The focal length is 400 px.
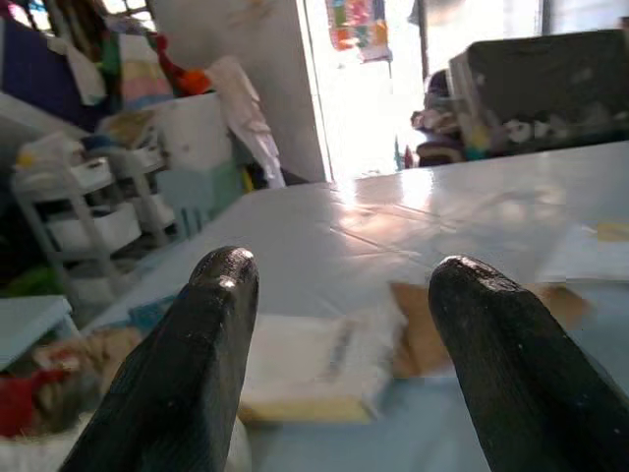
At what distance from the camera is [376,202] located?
0.62 m

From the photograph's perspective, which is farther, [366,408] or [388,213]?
[388,213]

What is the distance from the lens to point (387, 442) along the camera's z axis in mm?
212

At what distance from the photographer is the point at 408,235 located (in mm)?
480

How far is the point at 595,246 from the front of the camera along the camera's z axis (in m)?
0.30

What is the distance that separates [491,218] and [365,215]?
170 mm

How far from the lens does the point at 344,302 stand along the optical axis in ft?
1.16

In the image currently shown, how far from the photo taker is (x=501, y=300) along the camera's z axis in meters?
0.07

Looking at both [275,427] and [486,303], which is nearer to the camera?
[486,303]

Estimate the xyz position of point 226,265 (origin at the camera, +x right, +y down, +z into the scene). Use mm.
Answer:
(-19, 6, 84)

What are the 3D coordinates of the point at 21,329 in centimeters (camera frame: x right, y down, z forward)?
(-73.3, 23.3, 98.8)

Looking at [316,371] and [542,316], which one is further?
[316,371]

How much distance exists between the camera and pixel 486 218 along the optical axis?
0.48m

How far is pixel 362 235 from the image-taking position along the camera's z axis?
0.51 metres

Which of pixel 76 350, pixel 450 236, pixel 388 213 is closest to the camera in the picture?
pixel 76 350

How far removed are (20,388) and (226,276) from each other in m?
0.27

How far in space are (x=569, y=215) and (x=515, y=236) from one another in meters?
0.08

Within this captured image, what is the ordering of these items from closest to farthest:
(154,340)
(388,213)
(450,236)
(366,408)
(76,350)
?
1. (154,340)
2. (366,408)
3. (76,350)
4. (450,236)
5. (388,213)

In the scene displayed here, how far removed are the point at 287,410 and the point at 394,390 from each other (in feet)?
0.22

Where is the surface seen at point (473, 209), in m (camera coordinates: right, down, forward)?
(0.205, -0.034, 0.520)

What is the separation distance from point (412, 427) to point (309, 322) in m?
0.13

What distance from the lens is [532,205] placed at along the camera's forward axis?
19.62 inches

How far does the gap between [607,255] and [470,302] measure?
11.33 inches
